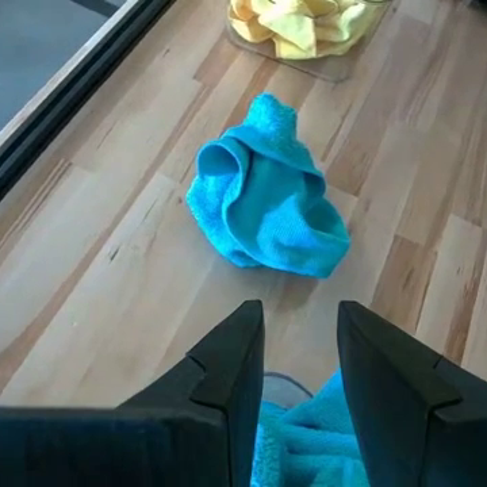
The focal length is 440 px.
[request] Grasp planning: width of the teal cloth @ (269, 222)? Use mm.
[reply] 111 mm.
